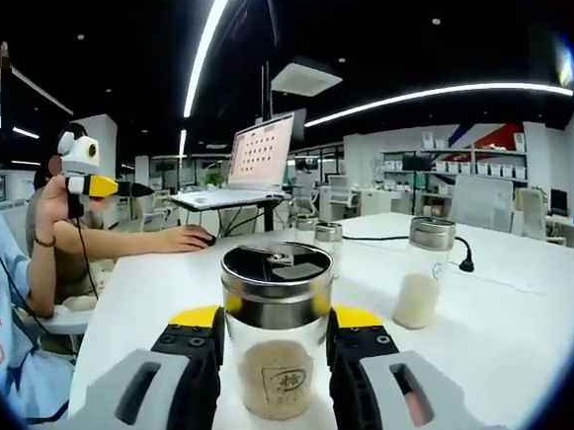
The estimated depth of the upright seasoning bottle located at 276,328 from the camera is 0.08 m.
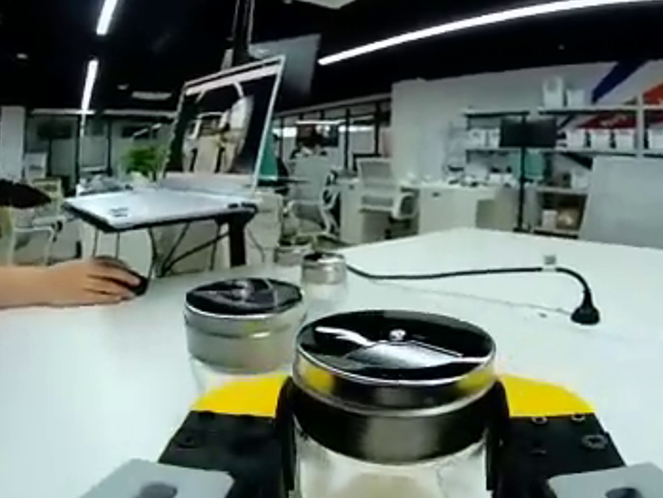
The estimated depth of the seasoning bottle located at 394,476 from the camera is 0.09 m.
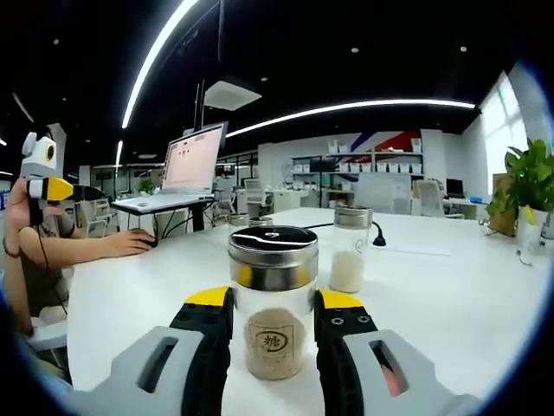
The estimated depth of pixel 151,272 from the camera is 0.27 m.
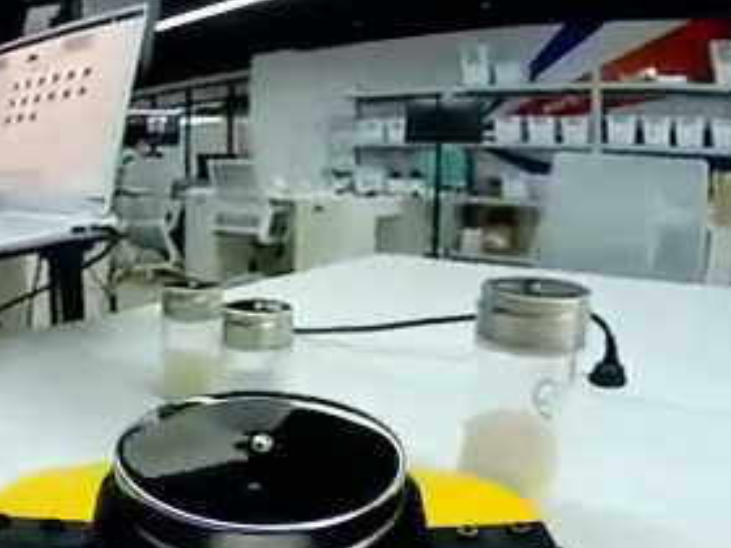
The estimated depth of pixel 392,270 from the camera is 1.04 m.
